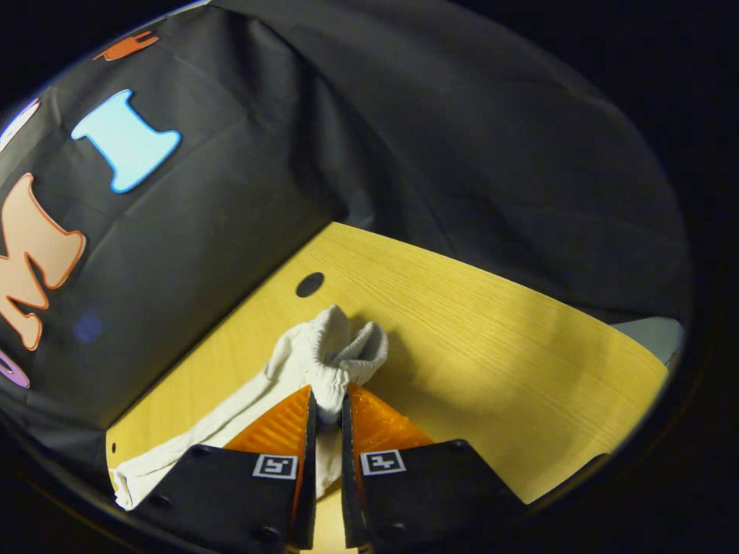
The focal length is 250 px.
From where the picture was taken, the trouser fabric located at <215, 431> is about 0.187 m away.
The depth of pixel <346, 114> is 0.450 m.
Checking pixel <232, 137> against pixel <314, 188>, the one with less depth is pixel <232, 137>.
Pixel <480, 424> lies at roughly 0.139 m from the camera.
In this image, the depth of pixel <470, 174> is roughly 0.406 m.
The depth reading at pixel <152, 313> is 0.346 m.
